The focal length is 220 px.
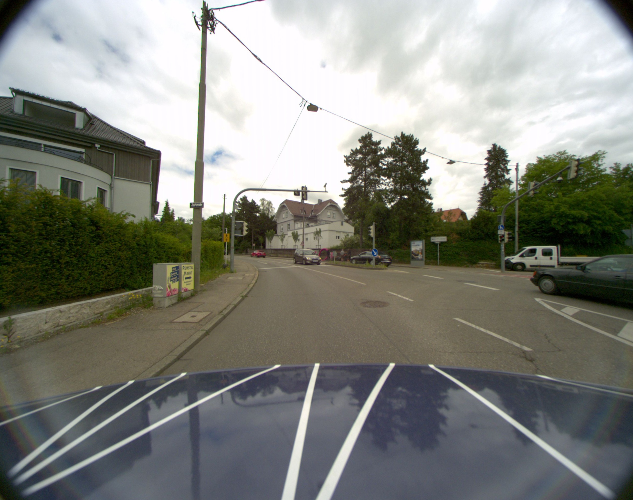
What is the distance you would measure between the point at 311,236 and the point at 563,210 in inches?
1422

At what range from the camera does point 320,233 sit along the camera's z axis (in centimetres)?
4465

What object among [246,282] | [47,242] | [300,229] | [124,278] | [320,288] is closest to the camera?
[47,242]

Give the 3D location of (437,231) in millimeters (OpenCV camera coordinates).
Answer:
(13477, -2302, 24890)

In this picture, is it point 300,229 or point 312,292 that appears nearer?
point 312,292

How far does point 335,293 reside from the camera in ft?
27.9

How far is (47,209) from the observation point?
4.33 meters

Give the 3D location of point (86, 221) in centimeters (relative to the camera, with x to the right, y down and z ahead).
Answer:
(-519, -70, 499)

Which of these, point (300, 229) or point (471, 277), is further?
point (300, 229)

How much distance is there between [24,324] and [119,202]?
19.2 m

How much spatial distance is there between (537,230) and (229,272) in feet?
87.3

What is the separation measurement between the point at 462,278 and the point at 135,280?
14.5 metres

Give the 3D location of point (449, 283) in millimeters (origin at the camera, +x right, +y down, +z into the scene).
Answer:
(6150, 1458, 10393)

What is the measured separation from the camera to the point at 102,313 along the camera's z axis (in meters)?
5.02

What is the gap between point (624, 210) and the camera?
62.4ft

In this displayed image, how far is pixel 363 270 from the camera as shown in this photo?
16188mm

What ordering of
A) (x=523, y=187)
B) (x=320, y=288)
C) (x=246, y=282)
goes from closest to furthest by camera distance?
(x=320, y=288)
(x=246, y=282)
(x=523, y=187)

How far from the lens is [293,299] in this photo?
25.0 feet

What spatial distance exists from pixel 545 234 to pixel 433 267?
9.66m

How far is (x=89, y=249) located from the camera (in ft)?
16.9

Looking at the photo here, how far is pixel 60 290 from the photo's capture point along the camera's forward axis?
4400 mm

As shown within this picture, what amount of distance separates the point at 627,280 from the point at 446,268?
15827mm
